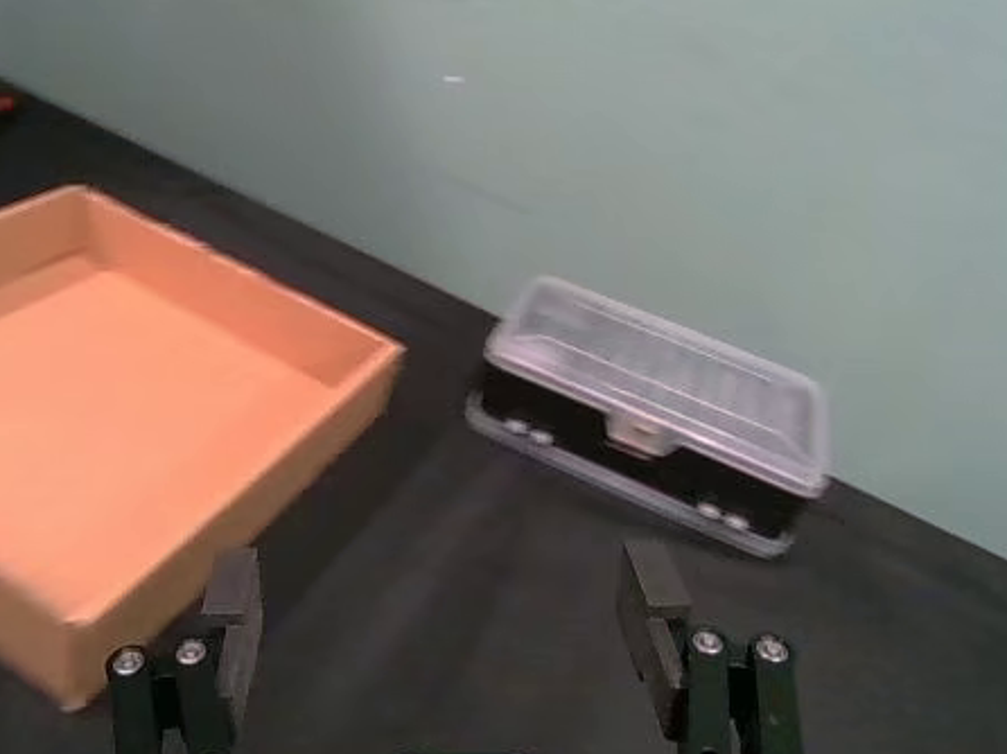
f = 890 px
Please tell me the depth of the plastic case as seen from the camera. The plastic case sits about 0.399 m away.
